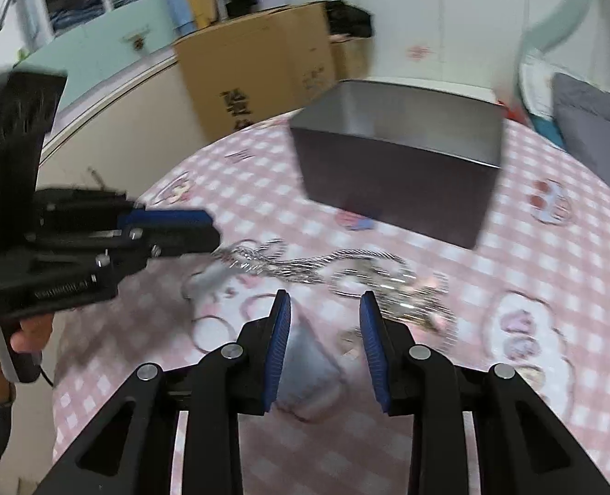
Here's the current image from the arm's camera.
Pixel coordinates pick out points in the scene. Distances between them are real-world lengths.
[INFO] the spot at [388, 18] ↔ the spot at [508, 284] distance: 133.2 centimetres
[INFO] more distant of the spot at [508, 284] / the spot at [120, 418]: the spot at [508, 284]
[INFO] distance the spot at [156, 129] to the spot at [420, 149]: 96.2 centimetres
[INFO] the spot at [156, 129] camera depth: 82.6 centimetres
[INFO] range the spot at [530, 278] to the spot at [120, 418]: 21.3 centimetres
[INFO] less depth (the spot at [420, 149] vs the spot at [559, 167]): the spot at [420, 149]
